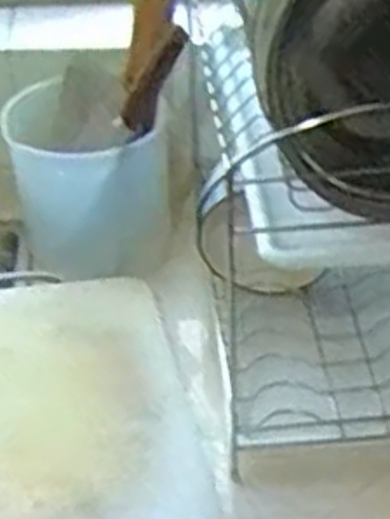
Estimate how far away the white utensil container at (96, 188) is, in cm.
108.6
